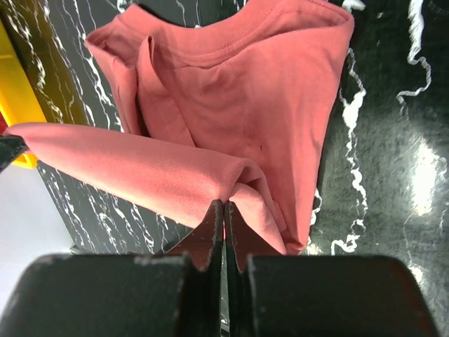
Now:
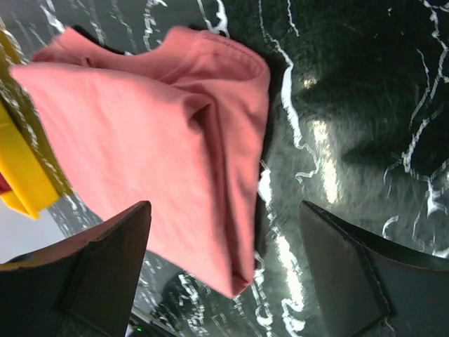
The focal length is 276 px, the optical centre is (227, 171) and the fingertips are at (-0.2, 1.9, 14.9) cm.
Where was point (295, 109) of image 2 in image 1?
[422, 16]
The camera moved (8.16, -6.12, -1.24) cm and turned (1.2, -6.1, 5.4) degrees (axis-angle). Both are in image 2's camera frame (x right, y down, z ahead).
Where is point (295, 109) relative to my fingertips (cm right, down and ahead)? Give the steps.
In image 1: (422, 16)
Lens distortion: small
Corrected for the turn = (422, 16) rotated by (-1.2, 6.1, -5.4) degrees = (450, -9)
Shift in x = 450 - 295 = 155 px
Pixels from centre = 450 - 227 = 223 px
Depth = (focal length · move right - pixels from centre · move ahead) / shift = (276 · 8.16 - 223 · (-1.24)) / 155 = (2252.16 - (-276.52)) / 155 = 2528.68 / 155 = 16.3 cm
Right of the camera = (x - centre x) · depth / focal length = (295 - 227) · 16.3 / 276 = 4.0 cm
Down from the camera = (y - centre y) · depth / focal length = (109 - 171) · 16.3 / 276 = -3.7 cm
Offset = (right, down, depth) - fingertips = (4.0, -3.7, 16.3) - (-0.2, 1.9, 14.9) = (4.2, -5.6, 1.4) cm
Would closing now pinch that exact spot? no
